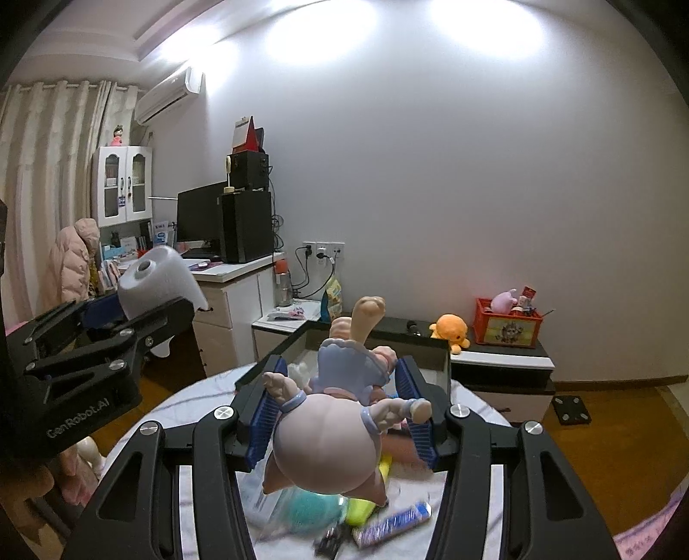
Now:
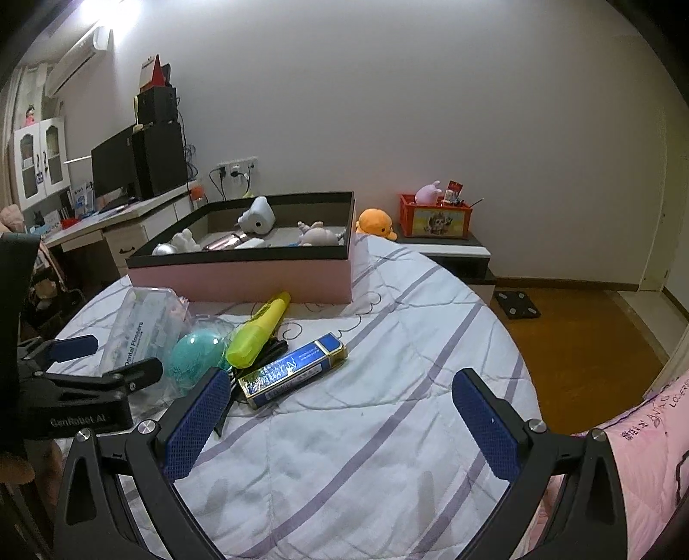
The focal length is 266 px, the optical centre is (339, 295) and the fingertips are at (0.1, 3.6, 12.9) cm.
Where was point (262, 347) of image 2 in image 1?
[372, 510]
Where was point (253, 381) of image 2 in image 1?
[364, 531]
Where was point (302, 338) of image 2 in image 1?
[400, 499]
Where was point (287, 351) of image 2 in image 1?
[388, 509]
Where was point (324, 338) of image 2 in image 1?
[417, 503]
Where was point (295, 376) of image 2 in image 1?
[395, 531]
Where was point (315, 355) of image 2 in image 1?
[410, 517]
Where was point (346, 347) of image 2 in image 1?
[431, 510]
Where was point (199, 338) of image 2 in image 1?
[322, 497]
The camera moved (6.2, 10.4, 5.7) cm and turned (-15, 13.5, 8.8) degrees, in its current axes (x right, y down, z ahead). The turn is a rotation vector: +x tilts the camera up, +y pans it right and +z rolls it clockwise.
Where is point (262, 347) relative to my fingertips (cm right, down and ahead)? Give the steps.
Match in image 1: (372, 510)
Lens distortion: too large to triangulate
Depth ≈ 19.2 cm
Right of the camera ≈ -5.8 cm
Down from the camera ≈ 3.9 cm
From the fingertips = (right, down, depth) - fingertips = (-5.8, 3.9, 19.2) - (0.1, 3.6, 12.9) = (-5.9, 0.3, 6.3) cm
Would closing now pinch that exact spot? no
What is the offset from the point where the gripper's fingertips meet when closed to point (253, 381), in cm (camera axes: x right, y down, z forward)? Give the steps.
Match in image 1: (364, 531)
Lens distortion: too large to triangulate
Depth ≈ 16.3 cm
Right of the camera ≈ -5.7 cm
Down from the camera ≈ 5.7 cm
From the fingertips = (right, down, depth) - fingertips = (-5.7, 5.7, 16.3) - (0.1, 3.6, 12.9) = (-5.8, 2.1, 3.4) cm
Would closing now pinch that exact spot? no
